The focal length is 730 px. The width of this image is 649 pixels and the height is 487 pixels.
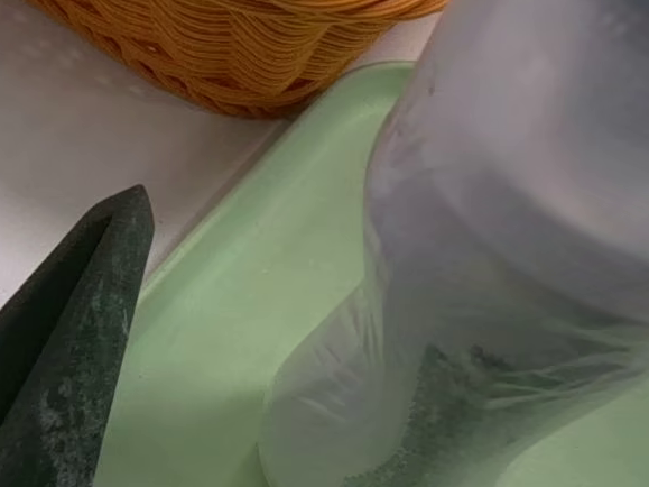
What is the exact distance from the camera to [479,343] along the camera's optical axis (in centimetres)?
7.3

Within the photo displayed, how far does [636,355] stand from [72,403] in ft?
0.21

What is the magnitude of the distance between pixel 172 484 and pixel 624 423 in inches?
4.48

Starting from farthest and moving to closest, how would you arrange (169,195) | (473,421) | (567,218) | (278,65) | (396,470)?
(169,195), (278,65), (396,470), (473,421), (567,218)

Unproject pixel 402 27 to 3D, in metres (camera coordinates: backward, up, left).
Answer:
(-0.256, 0.077, -0.028)

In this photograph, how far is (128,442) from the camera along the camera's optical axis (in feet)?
0.53

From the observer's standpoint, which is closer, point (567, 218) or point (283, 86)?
point (567, 218)

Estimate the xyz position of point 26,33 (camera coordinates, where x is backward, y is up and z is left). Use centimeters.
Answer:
(-22.3, 6.4, 9.0)

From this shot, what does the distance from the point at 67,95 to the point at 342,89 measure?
0.08m

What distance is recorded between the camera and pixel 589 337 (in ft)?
0.22

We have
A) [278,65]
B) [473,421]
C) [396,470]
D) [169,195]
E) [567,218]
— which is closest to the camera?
[567,218]

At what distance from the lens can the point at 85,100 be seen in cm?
21.3

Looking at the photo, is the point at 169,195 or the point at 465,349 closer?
the point at 465,349

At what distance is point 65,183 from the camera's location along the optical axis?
197 millimetres

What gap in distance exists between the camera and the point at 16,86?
0.21 metres

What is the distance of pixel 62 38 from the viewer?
225mm

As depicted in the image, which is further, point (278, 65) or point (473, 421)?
point (278, 65)

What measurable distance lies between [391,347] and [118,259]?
45mm

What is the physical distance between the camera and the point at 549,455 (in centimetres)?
17.6

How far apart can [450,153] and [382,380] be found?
3.9 centimetres

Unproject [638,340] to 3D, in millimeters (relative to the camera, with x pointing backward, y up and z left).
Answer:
(-67, -9, -30)

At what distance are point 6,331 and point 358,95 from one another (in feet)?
0.51

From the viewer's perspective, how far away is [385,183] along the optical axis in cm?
7.6
